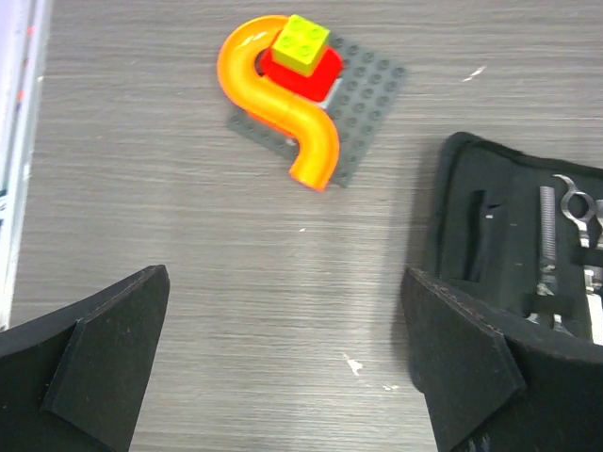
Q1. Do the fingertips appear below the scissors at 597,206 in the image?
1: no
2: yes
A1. 2: yes

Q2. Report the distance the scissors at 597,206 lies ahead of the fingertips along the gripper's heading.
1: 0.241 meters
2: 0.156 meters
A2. 2: 0.156 meters

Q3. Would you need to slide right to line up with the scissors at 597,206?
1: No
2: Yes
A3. 2: Yes

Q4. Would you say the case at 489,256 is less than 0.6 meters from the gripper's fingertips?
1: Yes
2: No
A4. 1: Yes

